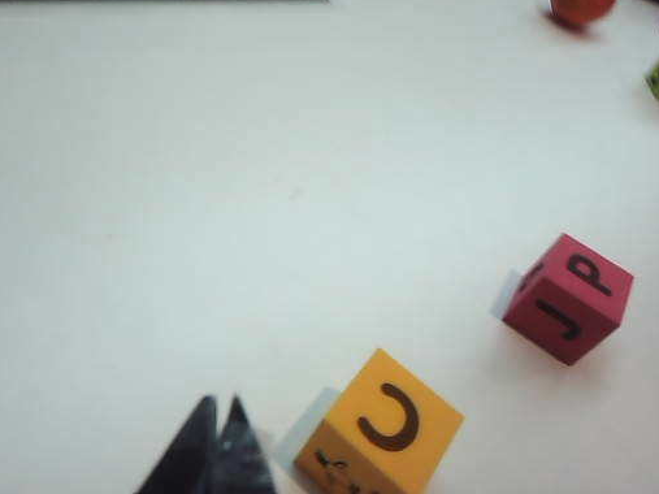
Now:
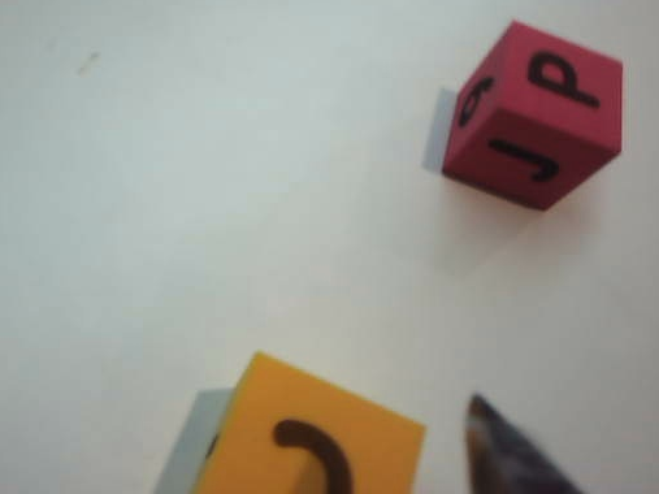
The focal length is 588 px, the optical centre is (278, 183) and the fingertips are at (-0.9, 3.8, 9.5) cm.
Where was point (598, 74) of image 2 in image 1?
[614, 277]
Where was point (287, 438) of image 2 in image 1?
[388, 392]
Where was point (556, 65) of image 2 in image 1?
[587, 265]
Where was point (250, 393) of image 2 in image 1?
[370, 366]
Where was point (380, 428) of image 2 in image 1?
[438, 408]
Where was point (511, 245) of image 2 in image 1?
[543, 378]
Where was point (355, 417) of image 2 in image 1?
[426, 398]
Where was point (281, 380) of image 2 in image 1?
[389, 365]
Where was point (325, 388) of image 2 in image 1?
[412, 378]
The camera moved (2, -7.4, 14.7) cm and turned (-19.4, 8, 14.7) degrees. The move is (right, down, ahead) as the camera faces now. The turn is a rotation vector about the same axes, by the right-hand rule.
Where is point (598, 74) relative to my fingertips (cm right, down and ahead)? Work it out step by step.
Same point in image 1: (614, 277)
Lens distortion: small
Corrected for the turn = (614, 277) rotated by (19.4, -8, -14.7) degrees = (507, 3)
Parallax in x = 507 - 598 = -91 px
Pixels from centre = 507 - 278 = 229 px
Depth = (focal length * move right - pixels from centre * move ahead) / parallax = (588 * 2 - 229 * 14.7) / (-91) = (1176 - 3366.3) / (-91) = -2190.3 / (-91) = 24.1 cm
Right of the camera = (x - centre x) * depth / focal length = (598 - 278) * 24.1 / 588 = 13.1 cm
Down from the camera = (y - centre y) * depth / focal length = (74 - 183) * 24.1 / 588 = -4.5 cm
Offset = (right, down, depth) - fingertips = (13.1, -4.5, 24.1) - (-0.9, 3.8, 9.5) = (14.0, -8.3, 14.6) cm
Between the fingers? no
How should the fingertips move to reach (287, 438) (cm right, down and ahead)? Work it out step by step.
Same point in image 1: (388, 392)
Lens distortion: small
Corrected for the turn = (388, 392) rotated by (19.4, -8, -14.7) degrees = (323, 163)
Parallax in y = 163 - 438 = -275 px
Pixels from centre = 163 - 183 = -20 px
Depth = (focal length * move down - pixels from centre * move ahead) / parallax = (588 * (-7.4) - (-20) * 14.7) / (-275) = (-4351.2 - (-294)) / (-275) = -4057.2 / (-275) = 14.8 cm
Right of the camera = (x - centre x) * depth / focal length = (287 - 278) * 14.8 / 588 = 0.2 cm
Down from the camera = (y - centre y) * depth / focal length = (438 - 183) * 14.8 / 588 = 6.4 cm
Offset = (right, down, depth) - fingertips = (0.2, 6.4, 14.8) - (-0.9, 3.8, 9.5) = (1.1, 2.6, 5.3) cm
Between the fingers? no
